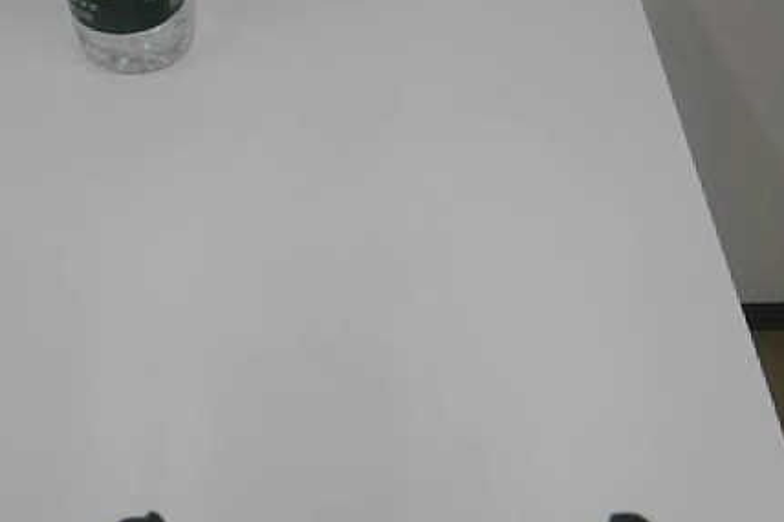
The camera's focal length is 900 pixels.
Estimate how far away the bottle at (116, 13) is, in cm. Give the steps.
Real size: about 5.7 cm
Endpoints: (70, 13), (193, 13)
Size in the image = 193 - 70 = 123 px
Depth = focal length * real size / size in the image = 900 * 5.7 / 123 = 41.7 cm
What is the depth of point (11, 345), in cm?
37.4
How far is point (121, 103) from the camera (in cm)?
44.7
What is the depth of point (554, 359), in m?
0.385
